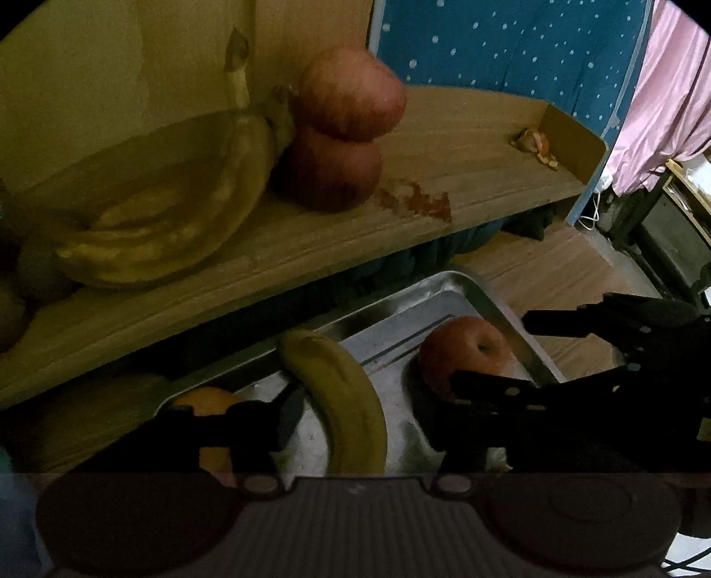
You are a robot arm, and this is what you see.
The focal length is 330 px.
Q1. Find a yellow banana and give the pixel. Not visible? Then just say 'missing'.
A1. <347, 400>

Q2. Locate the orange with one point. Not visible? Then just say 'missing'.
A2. <208, 400>

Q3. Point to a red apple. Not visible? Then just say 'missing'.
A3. <467, 351>

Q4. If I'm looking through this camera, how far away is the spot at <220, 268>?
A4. 19.1cm

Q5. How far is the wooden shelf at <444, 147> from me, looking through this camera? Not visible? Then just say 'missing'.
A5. 30.8cm

